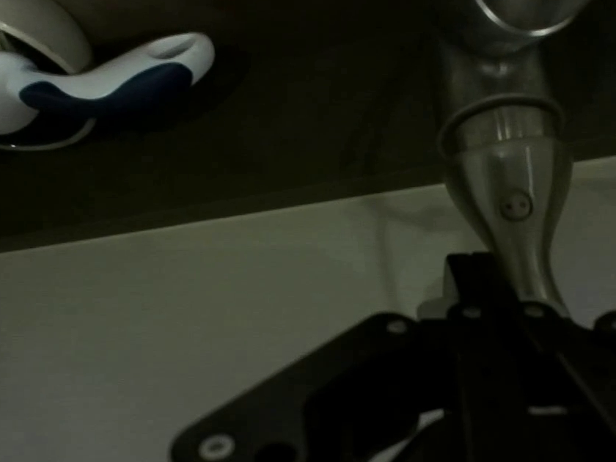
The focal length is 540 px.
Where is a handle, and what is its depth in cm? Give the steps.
Position in the image: (146, 75)
Edge pixels: (27, 104), (213, 59)
Size in pixels = sqrt((213 - 27)**2 + (104 - 59)**2) = 191 px
True size ~ 10.6 cm
Depth = focal length * true size / size in pixels = 540 * 10.6 / 191 = 30.0 cm
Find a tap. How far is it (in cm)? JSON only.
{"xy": [495, 12], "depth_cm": 12.9}
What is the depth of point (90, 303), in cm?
35.0
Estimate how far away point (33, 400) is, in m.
0.334
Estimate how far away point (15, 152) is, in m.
0.386
